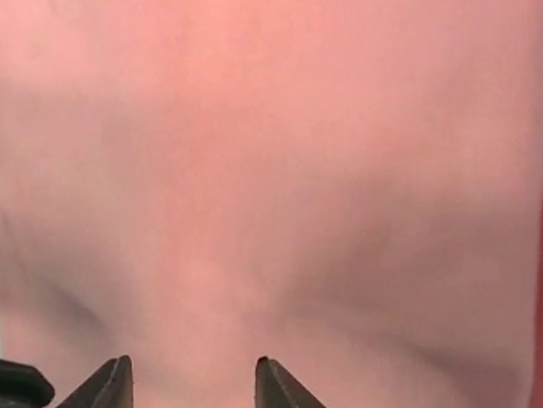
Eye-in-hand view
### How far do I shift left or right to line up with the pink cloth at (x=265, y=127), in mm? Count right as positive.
19

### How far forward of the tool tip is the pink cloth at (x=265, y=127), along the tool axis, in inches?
2.3

